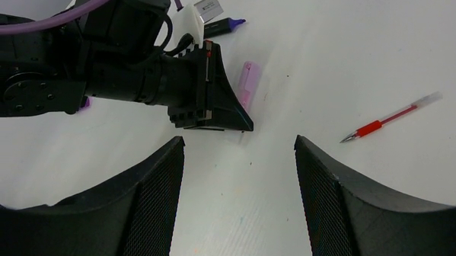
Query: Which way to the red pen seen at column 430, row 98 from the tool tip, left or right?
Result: Right
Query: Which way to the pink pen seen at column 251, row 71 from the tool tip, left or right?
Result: Right
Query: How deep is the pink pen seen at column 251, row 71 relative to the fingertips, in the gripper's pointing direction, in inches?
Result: 9.6 inches
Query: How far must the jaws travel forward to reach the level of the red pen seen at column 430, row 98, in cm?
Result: 15.9 centimeters
